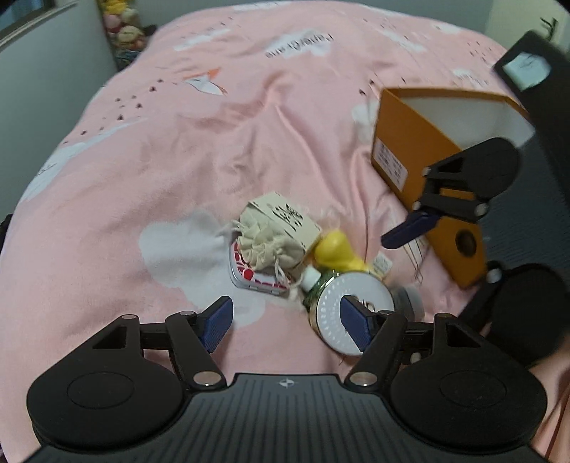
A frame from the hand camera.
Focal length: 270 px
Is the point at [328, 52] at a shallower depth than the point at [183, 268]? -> no
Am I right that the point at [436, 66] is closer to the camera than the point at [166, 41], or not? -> yes
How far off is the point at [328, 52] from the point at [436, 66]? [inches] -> approx. 13.2 inches
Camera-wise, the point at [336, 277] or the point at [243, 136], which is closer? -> the point at [336, 277]
